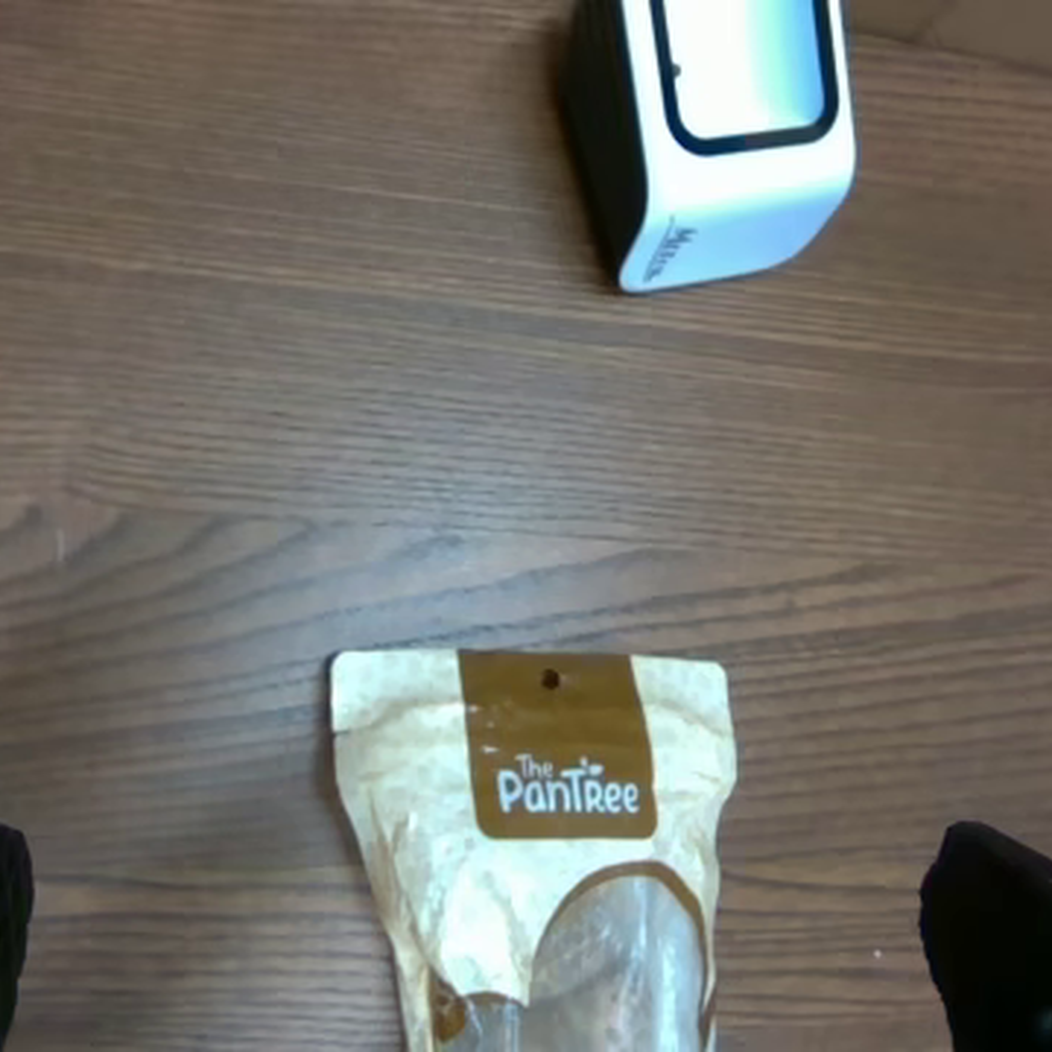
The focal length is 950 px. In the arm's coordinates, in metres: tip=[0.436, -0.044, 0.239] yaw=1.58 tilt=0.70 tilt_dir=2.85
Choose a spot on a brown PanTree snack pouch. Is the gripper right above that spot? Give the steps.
Brown PanTree snack pouch: pixel (533, 764)
Going straight down, the gripper lands at: (292, 766)
Offset right in the picture ≈ 0.076 m
Offset up in the picture ≈ 0.002 m
Picture right, in the arm's axes = (cos(yaw), sin(yaw)) = (cos(1.58), sin(1.58)) = (-0.009, 1.000)
Picture up, in the arm's axes = (-sin(yaw), cos(yaw)) = (-1.000, -0.009)
Move = offset right × picture right + offset up × picture up = 0.076 × (-0.009, 1.000) + 0.002 × (-1.000, -0.009) = (-0.003, 0.076) m
New position = tip + move = (0.436, -0.044) + (-0.003, 0.076) = (0.433, 0.032) m
Distance to move = √((-0.003)² + 0.076²) = 0.076 m
Lined up (within 0.02 m)? 0.076 ≥ 0.02, so no
